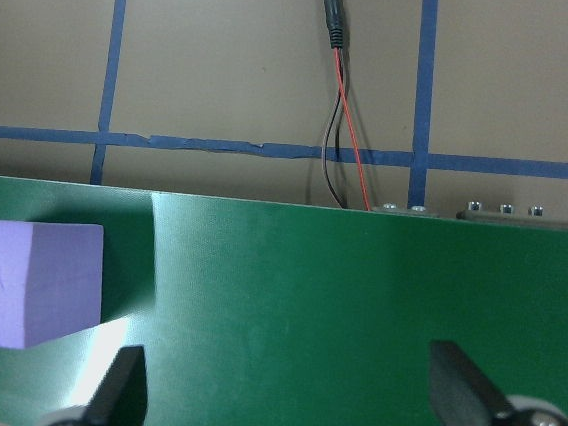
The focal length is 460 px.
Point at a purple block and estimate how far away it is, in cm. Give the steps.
Pixel: (18, 285)
Edges: (14, 347), (19, 222)
Apparent span = sqrt((19 - 14)^2 + (347 - 222)^2) = 125 px
Physical span: about 5.9 cm
Distance from the camera = focal length * physical span / apparent span = 460 * 5.9 / 125 = 21.7 cm
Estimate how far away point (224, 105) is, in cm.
34.2
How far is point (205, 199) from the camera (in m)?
0.261
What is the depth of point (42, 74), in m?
0.386
